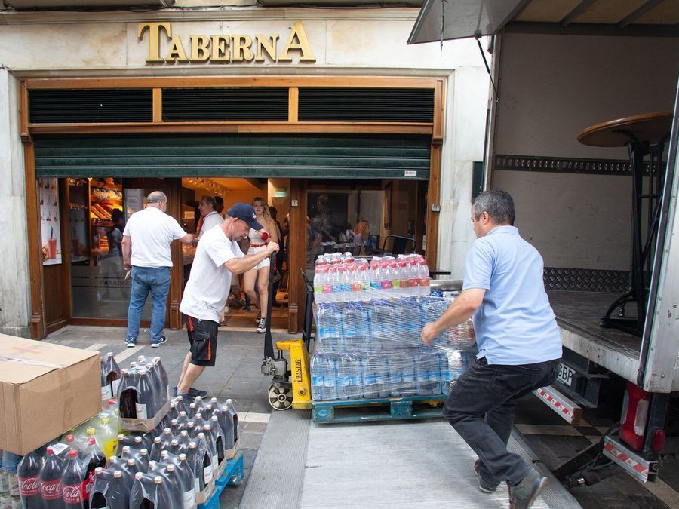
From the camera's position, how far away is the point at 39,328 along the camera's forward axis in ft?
20.0

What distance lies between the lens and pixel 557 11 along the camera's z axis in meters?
4.37

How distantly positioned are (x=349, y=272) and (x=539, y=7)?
313 centimetres

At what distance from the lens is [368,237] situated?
6.73 metres

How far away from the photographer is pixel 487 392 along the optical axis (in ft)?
8.63

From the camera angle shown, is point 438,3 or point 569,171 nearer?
point 438,3

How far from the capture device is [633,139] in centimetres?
331

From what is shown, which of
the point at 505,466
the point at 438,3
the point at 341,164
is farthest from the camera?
the point at 341,164

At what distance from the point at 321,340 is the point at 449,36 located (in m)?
3.44

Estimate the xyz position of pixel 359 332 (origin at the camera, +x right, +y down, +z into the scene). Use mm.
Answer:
(157, 651, 3634)

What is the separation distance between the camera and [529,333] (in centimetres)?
256

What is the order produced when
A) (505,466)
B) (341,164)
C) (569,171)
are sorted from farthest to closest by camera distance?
(341,164), (569,171), (505,466)

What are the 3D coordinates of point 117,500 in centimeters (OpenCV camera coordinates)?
(-102, 113, 191)

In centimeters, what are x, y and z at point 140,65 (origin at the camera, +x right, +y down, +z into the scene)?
(-281, -266, 590)

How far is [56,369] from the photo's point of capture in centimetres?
210

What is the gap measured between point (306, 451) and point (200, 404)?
0.96 m

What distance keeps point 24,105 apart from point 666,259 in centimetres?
745

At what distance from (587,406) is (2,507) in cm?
341

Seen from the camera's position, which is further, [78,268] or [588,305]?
[78,268]

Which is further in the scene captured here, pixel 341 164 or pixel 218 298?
pixel 341 164

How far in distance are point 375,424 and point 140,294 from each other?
3.50 m

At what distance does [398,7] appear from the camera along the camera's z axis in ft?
19.2

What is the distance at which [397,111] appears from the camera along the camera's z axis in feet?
20.0
